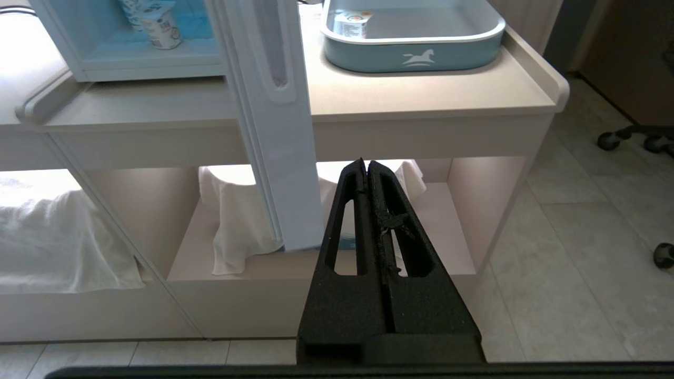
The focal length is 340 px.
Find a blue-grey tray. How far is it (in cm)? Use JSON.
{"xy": [410, 52], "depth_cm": 59.5}
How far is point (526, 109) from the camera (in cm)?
52.6
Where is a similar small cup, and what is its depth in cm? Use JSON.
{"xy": [353, 24], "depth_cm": 63.8}
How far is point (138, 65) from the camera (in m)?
0.596
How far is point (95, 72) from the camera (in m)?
0.604
